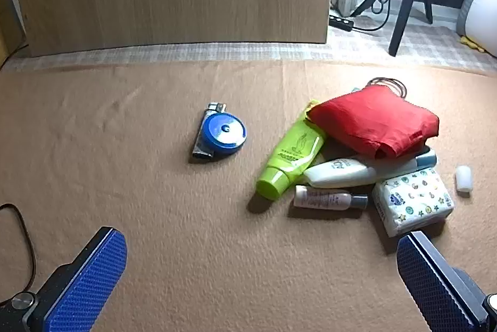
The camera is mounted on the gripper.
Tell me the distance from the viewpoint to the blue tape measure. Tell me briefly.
The camera is 0.35 m from the blue tape measure.
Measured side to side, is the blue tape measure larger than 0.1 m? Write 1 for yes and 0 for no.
0
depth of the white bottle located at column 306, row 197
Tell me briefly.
It's about 0.30 m away.
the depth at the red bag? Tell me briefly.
About 0.32 m.
